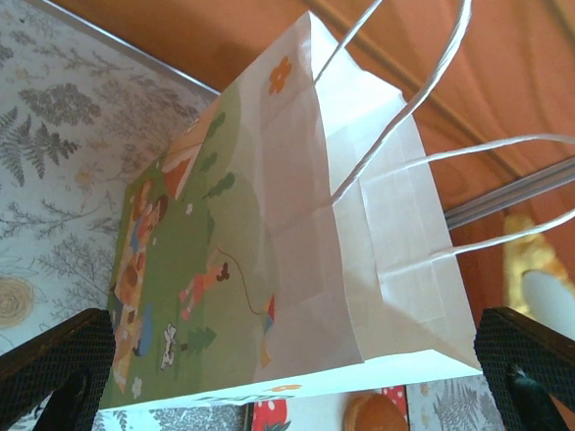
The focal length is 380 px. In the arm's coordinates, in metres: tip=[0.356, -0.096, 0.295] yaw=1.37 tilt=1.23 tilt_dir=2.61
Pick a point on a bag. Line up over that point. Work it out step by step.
Bag: at (286, 266)
Spot straight below the gripper: (23, 421)
Offset right in the image ~ 0.046 m
Offset up in the image ~ 0.051 m
Image right, in the arm's axes = (cos(yaw), sin(yaw)) = (cos(1.37), sin(1.37)) = (0.199, 0.980)
Image up, in the arm's axes = (-sin(yaw), cos(yaw)) = (-0.980, 0.199)
Move = offset right * image right + offset up * image up = 0.046 * (0.199, 0.980) + 0.051 * (-0.980, 0.199) = (-0.041, 0.055) m
New position = tip + move = (0.356, -0.096) + (-0.041, 0.055) = (0.315, -0.041) m
Distance to move = sqrt((-0.041)**2 + 0.055**2) = 0.069 m
Already lined up (within 0.02 m)? 0.069 >= 0.02, so no
